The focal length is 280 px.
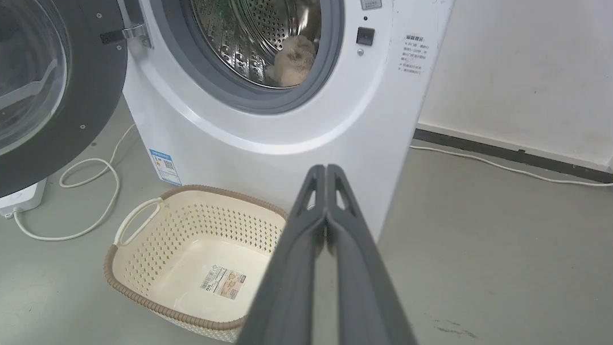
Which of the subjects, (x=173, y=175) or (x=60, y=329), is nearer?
(x=60, y=329)

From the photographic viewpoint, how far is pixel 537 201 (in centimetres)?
79.3

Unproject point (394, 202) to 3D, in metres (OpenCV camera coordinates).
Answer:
(0.252, 0.085, 0.792)

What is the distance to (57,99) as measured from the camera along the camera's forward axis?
39.2 centimetres

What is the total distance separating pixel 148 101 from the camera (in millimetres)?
600

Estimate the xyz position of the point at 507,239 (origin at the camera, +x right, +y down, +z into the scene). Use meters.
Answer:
(0.522, 0.176, 0.698)

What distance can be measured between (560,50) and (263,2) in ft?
2.700

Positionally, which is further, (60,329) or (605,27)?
(605,27)

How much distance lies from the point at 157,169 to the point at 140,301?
1.375ft

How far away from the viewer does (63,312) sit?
0.566 m

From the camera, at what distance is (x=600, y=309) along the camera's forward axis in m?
0.563

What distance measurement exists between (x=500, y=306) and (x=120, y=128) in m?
1.283

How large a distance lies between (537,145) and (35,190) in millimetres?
1501

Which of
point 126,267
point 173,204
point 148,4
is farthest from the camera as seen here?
point 173,204

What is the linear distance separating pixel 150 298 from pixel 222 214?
0.685 feet

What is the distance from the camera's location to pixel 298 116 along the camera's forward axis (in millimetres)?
495

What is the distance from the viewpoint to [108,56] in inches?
18.63

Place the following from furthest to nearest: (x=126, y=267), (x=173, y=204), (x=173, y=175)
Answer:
(x=173, y=175), (x=173, y=204), (x=126, y=267)

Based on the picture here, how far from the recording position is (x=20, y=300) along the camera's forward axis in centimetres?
57.9

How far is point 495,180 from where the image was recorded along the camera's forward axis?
85.7 cm

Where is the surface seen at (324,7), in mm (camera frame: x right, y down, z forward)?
(23, -222, 360)

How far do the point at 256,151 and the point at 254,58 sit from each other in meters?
0.384

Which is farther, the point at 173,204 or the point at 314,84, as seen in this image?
the point at 173,204
